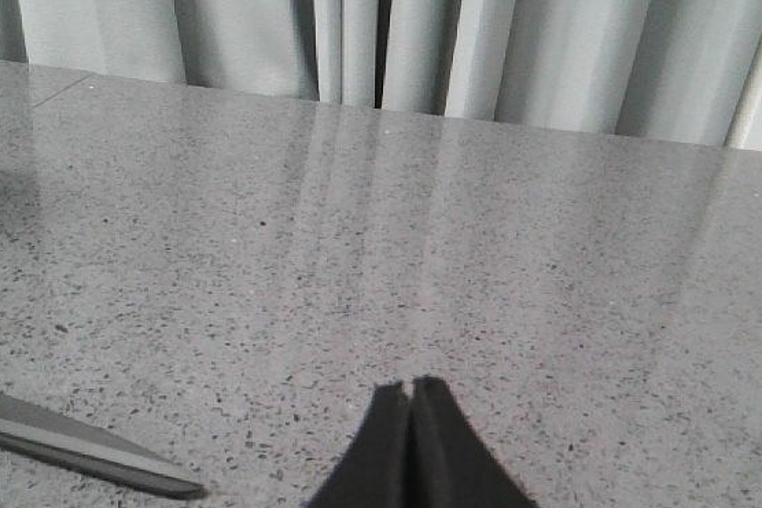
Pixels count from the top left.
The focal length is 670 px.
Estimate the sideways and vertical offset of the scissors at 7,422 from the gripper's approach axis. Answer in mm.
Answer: left by 120; down by 48
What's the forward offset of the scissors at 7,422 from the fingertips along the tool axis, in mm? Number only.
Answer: 74
